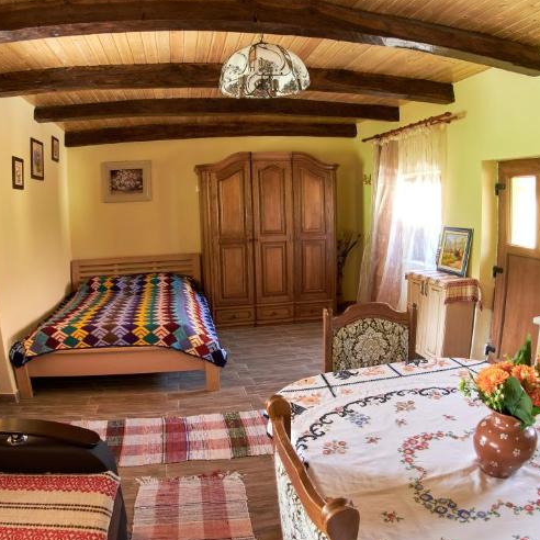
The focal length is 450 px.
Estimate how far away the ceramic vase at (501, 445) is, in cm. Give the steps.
Edge pixels: (498, 412), (498, 479)
Actual size ≈ 16.9 cm
Apparent size = 479 − 412 = 67 px
Distance from the camera = focal length × actual size / apparent size = 450 × 16.9 / 67 = 113.5 cm
